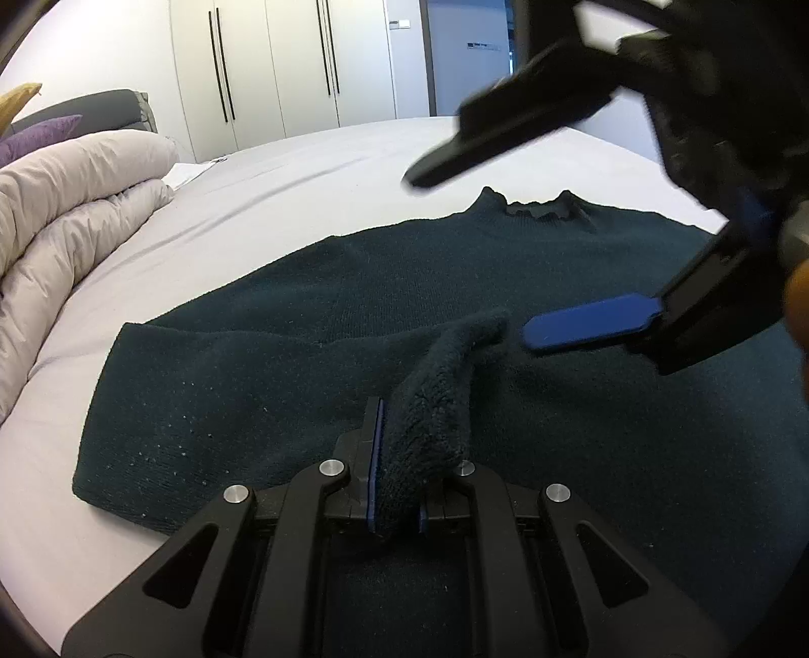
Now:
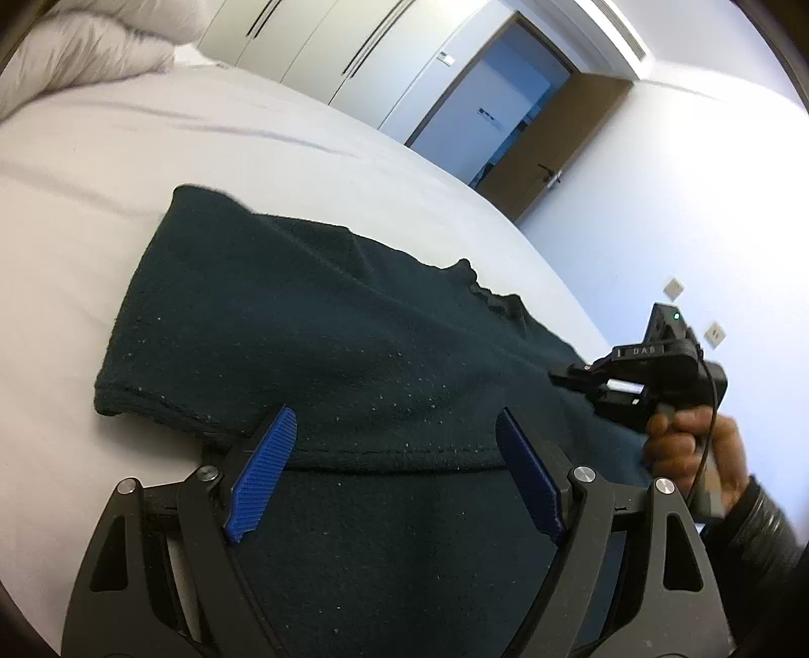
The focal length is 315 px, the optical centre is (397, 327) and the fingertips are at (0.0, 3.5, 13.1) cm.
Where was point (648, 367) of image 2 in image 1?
[703, 181]
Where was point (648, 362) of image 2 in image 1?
[697, 177]
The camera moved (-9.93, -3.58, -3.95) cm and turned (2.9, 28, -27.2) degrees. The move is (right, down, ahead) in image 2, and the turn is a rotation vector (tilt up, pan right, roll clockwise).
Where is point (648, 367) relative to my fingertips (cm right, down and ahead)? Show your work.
Same point in image 1: (703, 181)
Lens distortion: too large to triangulate
Depth: about 21.1 cm
Right of the camera: about 22.3 cm
Down from the camera: about 3.5 cm
From the fingertips = (right, down, depth) - fingertips = (22.3, 3.5, 21.1) - (0.0, 3.5, 13.1) = (22.3, 0.0, 8.0) cm
Is that point where the fingertips would close? no
